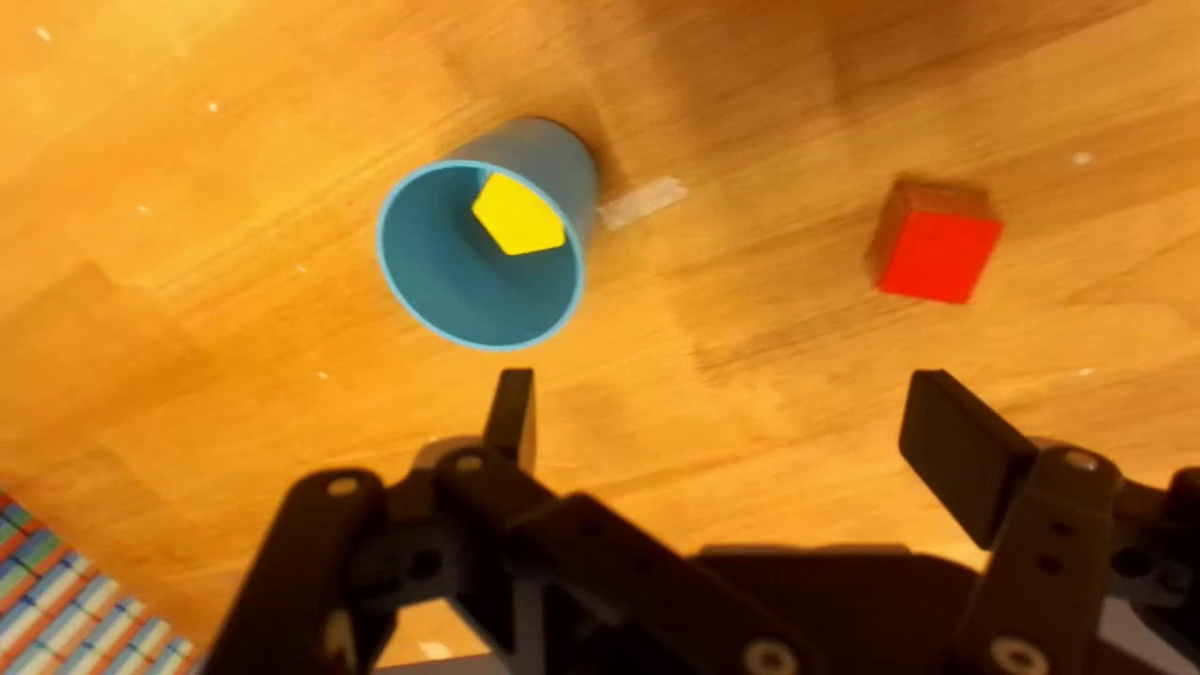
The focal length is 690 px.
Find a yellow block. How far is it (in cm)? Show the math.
Location: (517, 218)
Edges: (484, 184), (546, 249)
Span in the image = √((546 - 484)² + (249 - 184)²) = 90 px
Real span ≈ 3.7 cm
Distance from the camera = focal length · real span / span in the image = 690 · 3.7 / 90 = 28.4 cm
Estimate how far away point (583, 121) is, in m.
0.29
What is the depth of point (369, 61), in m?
0.29
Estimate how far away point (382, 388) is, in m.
0.40
